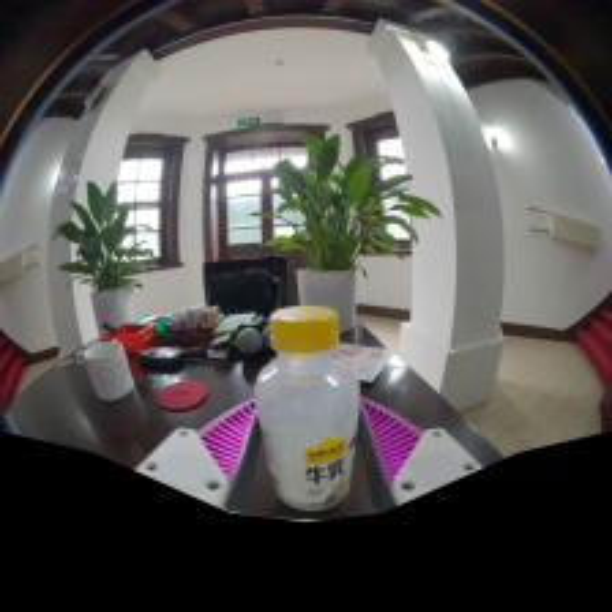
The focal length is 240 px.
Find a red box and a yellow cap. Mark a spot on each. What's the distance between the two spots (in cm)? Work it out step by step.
Red box: at (135, 337), depth ≈ 46.4 cm
Yellow cap: at (296, 329), depth ≈ 11.9 cm
Offset across the image ≈ 41.5 cm
Depth offset = 46.4 − 11.9 = 34.5 cm
Distance = √(offset across the image² + depth offset²) = √(41.5² + 34.5²) = 54.0 cm
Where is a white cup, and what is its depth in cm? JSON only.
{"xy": [107, 367], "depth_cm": 26.8}
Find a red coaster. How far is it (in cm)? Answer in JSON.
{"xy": [187, 394], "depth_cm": 32.4}
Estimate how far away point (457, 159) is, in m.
0.80
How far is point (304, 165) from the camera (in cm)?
332.0
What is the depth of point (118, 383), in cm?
28.6
